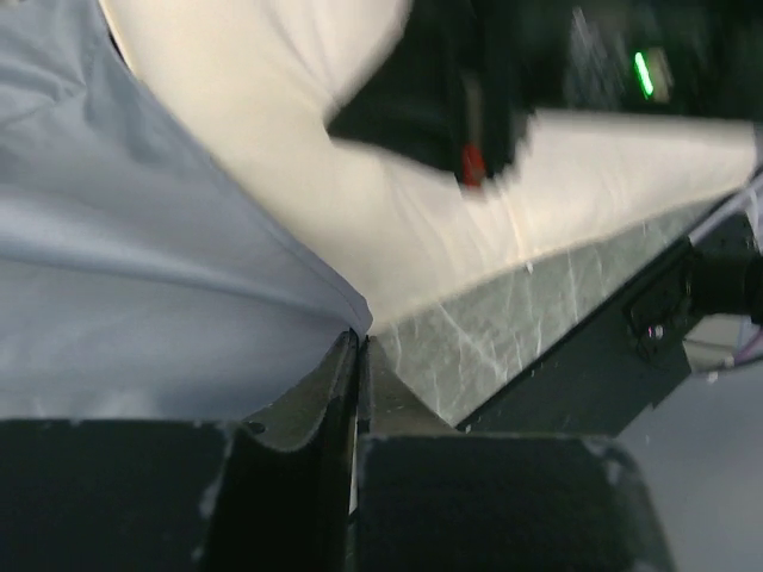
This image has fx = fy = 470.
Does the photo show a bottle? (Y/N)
N.
Does this frame include the grey fabric? (Y/N)
Y.
